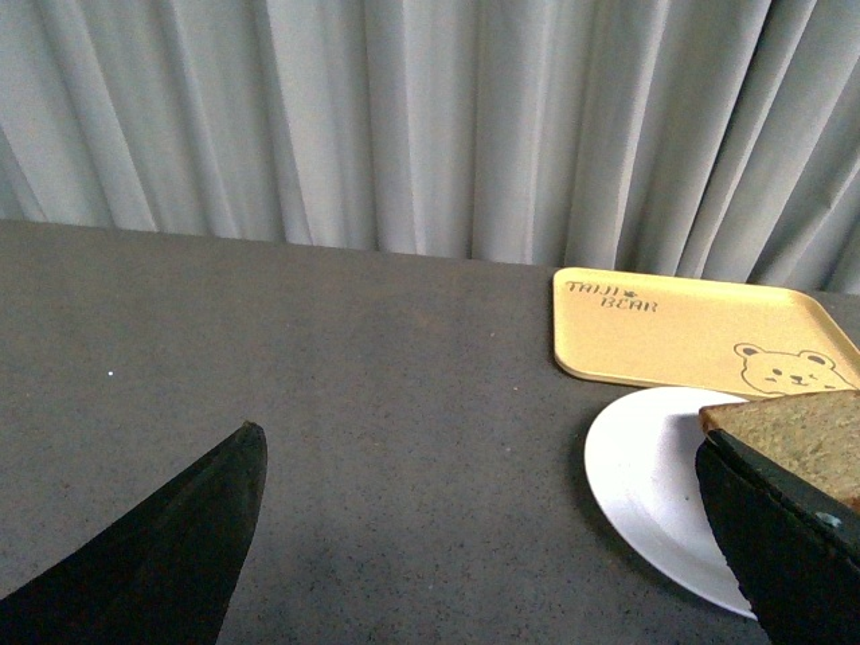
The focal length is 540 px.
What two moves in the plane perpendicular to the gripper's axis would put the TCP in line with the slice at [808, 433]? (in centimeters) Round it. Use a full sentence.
The in-plane displacement from the gripper axis to the slice at [808, 433] amounts to 25 centimeters to the right and 17 centimeters down.

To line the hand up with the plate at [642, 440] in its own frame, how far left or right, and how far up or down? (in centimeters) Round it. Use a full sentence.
In the gripper's own frame, pointing the fingers straight at the plate at [642, 440] calls for a shift of 16 centimeters to the right and 22 centimeters down.

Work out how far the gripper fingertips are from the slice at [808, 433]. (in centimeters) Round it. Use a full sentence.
The slice at [808, 433] lies roughly 37 centimeters from the fingertips.

